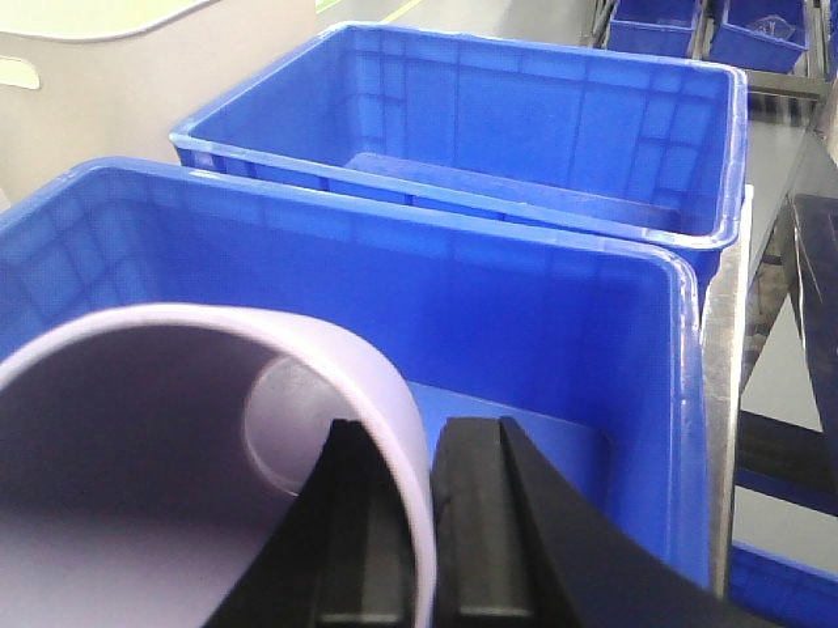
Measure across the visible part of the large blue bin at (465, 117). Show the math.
Real span ≈ 41.5 cm
Edge pixels: (266, 70), (743, 184)
Apparent span = √((743 − 266)² + (184 − 70)²) = 490 px
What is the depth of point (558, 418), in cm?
47.3
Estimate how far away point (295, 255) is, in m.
0.455
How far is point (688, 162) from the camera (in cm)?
65.0
